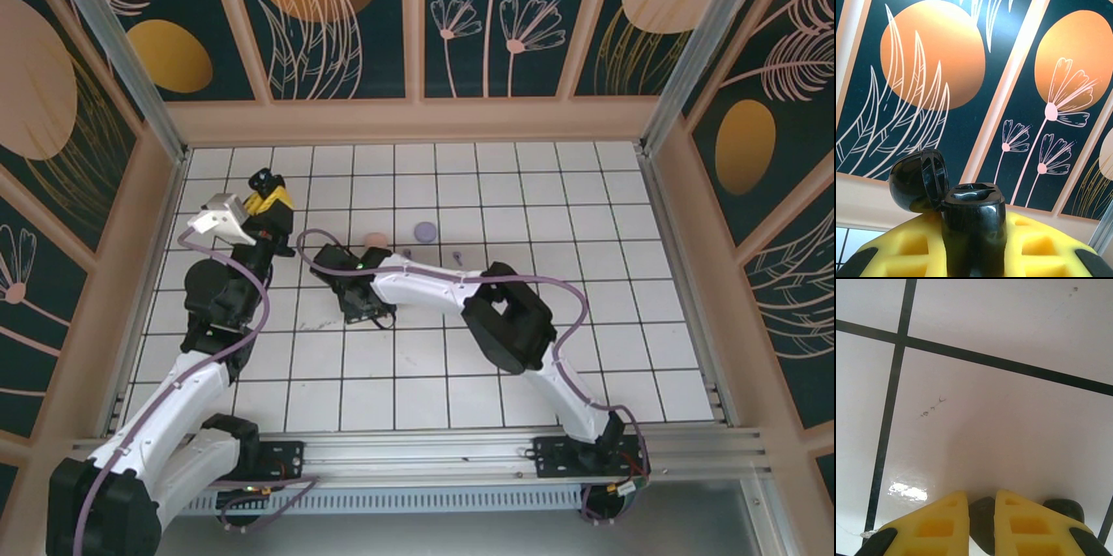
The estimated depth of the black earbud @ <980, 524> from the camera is 3.6 in.
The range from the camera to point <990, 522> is 3.6 in.
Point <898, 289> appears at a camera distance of 3.3 in.
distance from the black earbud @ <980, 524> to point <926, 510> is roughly 1.1 in
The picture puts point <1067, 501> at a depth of 3.6 in.
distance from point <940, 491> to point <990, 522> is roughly 0.9 in
